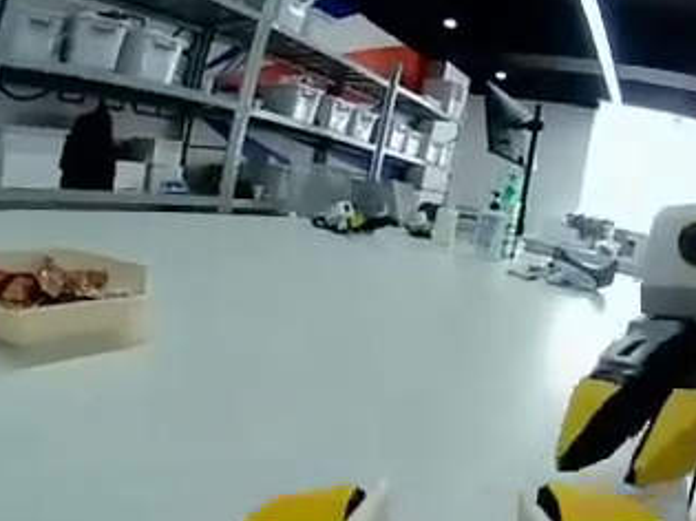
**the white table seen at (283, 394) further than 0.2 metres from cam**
yes

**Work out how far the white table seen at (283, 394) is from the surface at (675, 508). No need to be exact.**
My estimate is 0.24 metres.

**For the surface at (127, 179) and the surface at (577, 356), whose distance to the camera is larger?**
The surface at (127, 179) is further.

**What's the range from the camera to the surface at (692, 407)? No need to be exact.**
The depth is 0.12 metres.

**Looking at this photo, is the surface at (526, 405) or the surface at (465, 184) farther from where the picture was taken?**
I think the surface at (465, 184).

